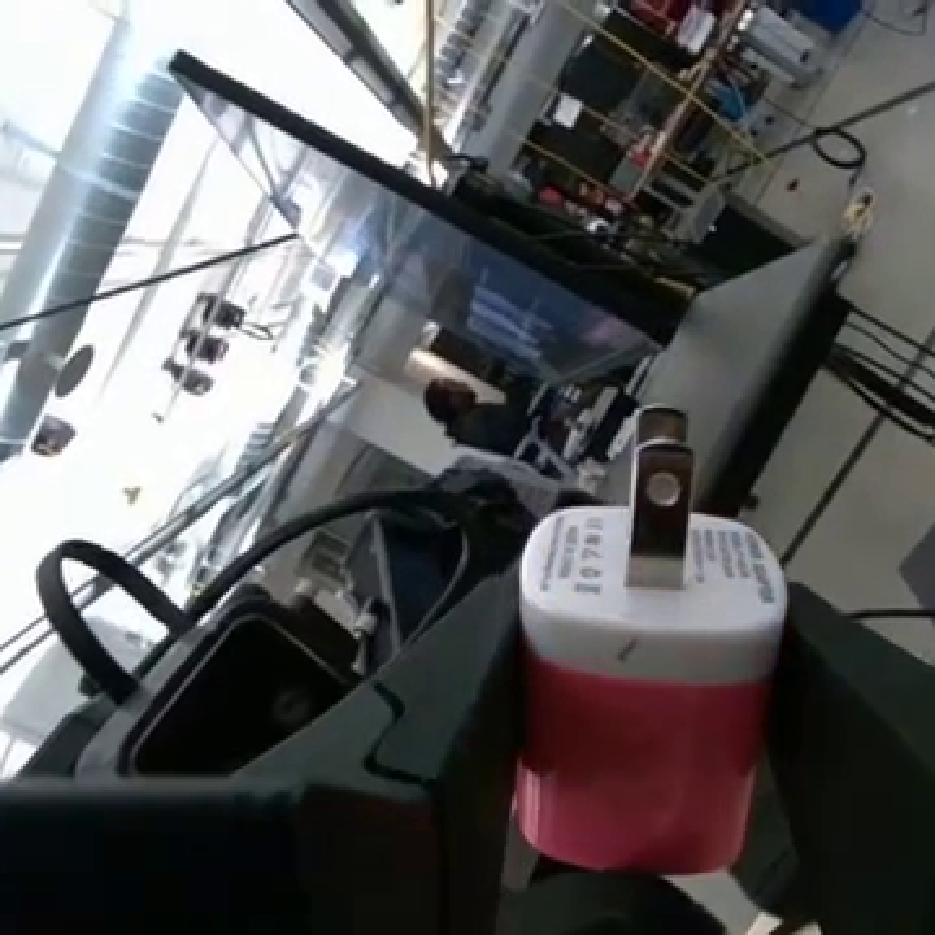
> In the real world, how wide is the red plug-in charger seen at 650,580, in cm?
2.6 cm
> Roughly how long would you say the red plug-in charger seen at 650,580 is, in cm?
5.3 cm
